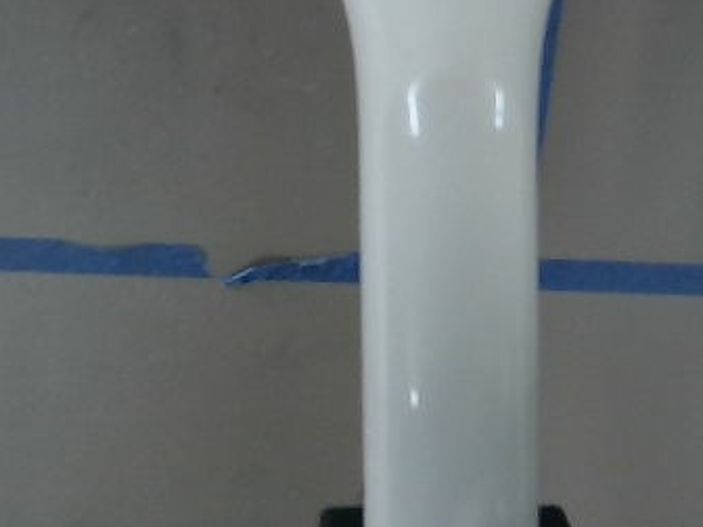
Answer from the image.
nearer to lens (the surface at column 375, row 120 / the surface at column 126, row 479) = The surface at column 375, row 120.
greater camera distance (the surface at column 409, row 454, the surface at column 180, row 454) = The surface at column 180, row 454.
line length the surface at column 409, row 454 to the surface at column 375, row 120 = 44 mm.
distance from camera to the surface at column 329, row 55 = 247 mm.
